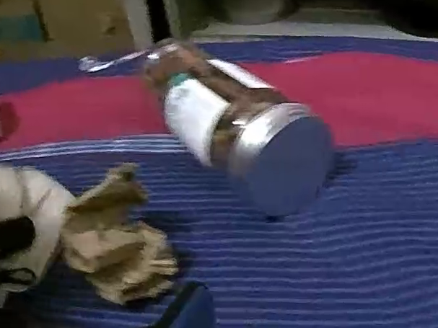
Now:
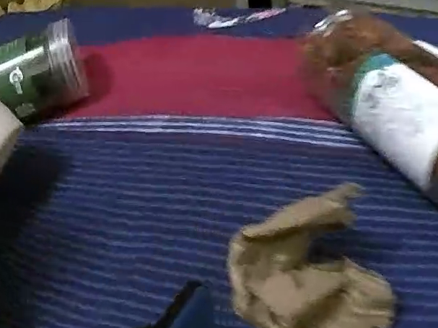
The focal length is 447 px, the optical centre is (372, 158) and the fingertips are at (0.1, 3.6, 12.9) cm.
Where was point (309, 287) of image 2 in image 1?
[110, 241]
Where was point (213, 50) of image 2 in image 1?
[91, 89]
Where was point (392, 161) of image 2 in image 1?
[196, 156]
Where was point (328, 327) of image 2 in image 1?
[131, 275]
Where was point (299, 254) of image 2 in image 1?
[114, 223]
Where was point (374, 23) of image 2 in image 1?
[186, 51]
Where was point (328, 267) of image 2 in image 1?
[128, 229]
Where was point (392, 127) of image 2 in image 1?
[184, 127]
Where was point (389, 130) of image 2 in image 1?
[184, 130]
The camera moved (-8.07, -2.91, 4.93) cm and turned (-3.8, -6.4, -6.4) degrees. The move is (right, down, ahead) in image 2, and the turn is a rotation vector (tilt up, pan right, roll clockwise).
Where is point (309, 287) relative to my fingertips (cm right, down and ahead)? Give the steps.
In image 1: (110, 241)
Lens distortion: too large to triangulate
Depth by eye: about 13.9 cm
Right of the camera: about -2.0 cm
Down from the camera: about 4.2 cm
Offset = (right, down, depth) - fingertips = (-2.0, 4.2, 13.9) - (0.1, 3.6, 12.9) = (-2.1, 0.6, 1.0) cm
Would closing now pinch that exact spot? maybe
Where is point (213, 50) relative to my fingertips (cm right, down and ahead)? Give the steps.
In image 1: (91, 89)
Lens distortion: too large to triangulate
Depth by eye: about 28.2 cm
Right of the camera: about -10.7 cm
Down from the camera: about -7.3 cm
Offset = (right, down, depth) - fingertips = (-10.7, -7.3, 28.2) - (0.1, 3.6, 12.9) = (-10.8, -10.9, 15.3) cm
Would closing now pinch that exact spot? no
